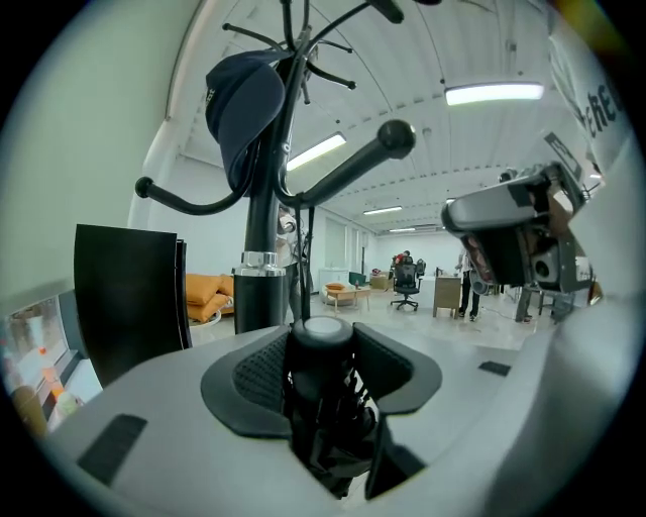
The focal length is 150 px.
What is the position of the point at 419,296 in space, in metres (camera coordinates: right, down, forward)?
(2.137, 0.912, 2.940)

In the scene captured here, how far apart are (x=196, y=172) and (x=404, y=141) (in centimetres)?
304.8

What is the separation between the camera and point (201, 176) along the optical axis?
1.947 meters

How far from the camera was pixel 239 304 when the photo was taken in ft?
0.409

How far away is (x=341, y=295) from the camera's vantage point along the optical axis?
2.562 m

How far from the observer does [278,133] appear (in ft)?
0.447

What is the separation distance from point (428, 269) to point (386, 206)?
7.988 feet

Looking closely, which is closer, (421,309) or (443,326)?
(443,326)

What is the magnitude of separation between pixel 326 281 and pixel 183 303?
3.396 metres

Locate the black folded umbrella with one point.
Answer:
(325, 415)

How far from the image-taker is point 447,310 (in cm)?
232.0

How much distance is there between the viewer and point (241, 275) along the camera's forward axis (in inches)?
4.86

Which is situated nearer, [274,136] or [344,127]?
[274,136]

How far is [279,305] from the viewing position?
13.9cm

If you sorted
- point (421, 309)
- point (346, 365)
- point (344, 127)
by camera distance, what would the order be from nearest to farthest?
point (346, 365) → point (344, 127) → point (421, 309)

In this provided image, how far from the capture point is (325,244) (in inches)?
163.21

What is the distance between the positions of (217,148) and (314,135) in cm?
161.9

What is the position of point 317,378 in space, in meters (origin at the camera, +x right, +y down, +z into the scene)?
(-0.003, 0.086, 0.088)
